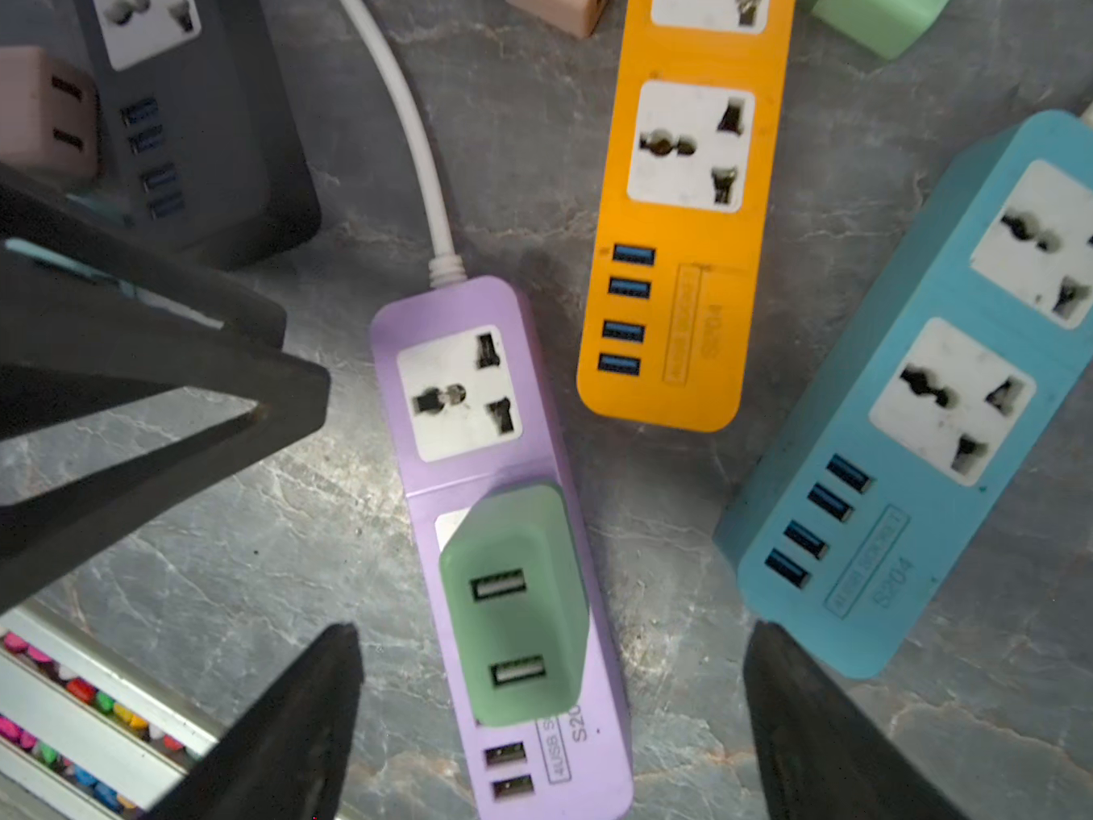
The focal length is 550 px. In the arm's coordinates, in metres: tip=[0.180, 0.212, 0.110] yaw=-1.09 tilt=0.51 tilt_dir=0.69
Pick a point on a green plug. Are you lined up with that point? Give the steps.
Green plug: at (513, 579)
Going straight down, the gripper lands at: (555, 595)
Error right in the image ≈ -0.010 m
Error up in the image ≈ 0.003 m
Image right, in the arm's axes = (cos(yaw), sin(yaw)) = (cos(-1.09), sin(-1.09)) = (0.462, -0.887)
Image up, in the arm's axes = (-sin(yaw), cos(yaw)) = (0.887, 0.462)
Move = error right · image right + error up · image up = -0.010 · (0.462, -0.887) + 0.003 · (0.887, 0.462) = (-0.002, 0.010) m
New position = tip + move = (0.180, 0.212) + (-0.002, 0.010) = (0.178, 0.222) m
Distance to move = √((-0.002)² + 0.010²) = 0.010 m
Lined up (within 0.02 m)? 0.010 < 0.02, so yes
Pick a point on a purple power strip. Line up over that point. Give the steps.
Purple power strip: at (577, 763)
Going straight down, the gripper lands at: (555, 595)
Error right in the image ≈ 0.002 m
Error up in the image ≈ -0.064 m
Image right, in the arm's axes = (cos(yaw), sin(yaw)) = (cos(-1.09), sin(-1.09)) = (0.462, -0.887)
Image up, in the arm's axes = (-sin(yaw), cos(yaw)) = (0.887, 0.462)
Move = error right · image right + error up · image up = 0.002 · (0.462, -0.887) + (-0.064) · (0.887, 0.462) = (-0.056, -0.031) m
New position = tip + move = (0.180, 0.212) + (-0.056, -0.031) = (0.124, 0.181) m
Distance to move = √((-0.056)² + (-0.031)²) = 0.064 m
Lined up to begin with (within 0.02 m)? 0.064 ≥ 0.02, so no
